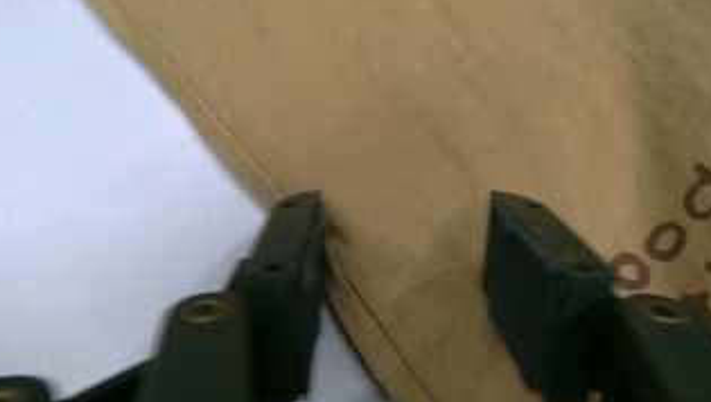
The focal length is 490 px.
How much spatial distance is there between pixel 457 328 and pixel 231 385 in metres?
0.05

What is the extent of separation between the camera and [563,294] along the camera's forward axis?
70 millimetres

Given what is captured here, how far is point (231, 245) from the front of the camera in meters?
0.11

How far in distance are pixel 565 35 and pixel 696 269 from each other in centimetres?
6.7

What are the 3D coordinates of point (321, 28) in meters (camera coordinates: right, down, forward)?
(-0.009, -0.045, 0.131)

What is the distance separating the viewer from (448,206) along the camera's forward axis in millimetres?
107

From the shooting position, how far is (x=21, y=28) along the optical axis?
14.3cm

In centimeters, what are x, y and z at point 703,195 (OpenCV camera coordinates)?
(7.7, -0.1, 10.6)

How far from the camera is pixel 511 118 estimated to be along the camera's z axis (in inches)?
4.68

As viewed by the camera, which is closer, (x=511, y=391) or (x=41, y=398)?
(x=41, y=398)

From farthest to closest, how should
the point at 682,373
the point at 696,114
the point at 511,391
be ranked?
the point at 696,114
the point at 511,391
the point at 682,373

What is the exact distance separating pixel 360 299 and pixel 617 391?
0.05 meters

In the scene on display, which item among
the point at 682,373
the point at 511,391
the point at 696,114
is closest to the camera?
the point at 682,373

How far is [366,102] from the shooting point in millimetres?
121

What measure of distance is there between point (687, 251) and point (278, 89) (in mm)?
99

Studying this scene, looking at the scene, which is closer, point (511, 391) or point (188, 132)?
point (511, 391)

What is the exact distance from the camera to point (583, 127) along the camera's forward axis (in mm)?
117

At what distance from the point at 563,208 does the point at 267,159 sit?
67mm

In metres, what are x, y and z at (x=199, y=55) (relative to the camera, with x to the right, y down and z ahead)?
(-0.039, -0.037, 0.127)

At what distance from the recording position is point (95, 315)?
11.1 cm

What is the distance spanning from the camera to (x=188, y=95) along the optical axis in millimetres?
123

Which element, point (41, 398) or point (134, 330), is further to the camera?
point (134, 330)

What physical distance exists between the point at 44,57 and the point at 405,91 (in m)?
0.10
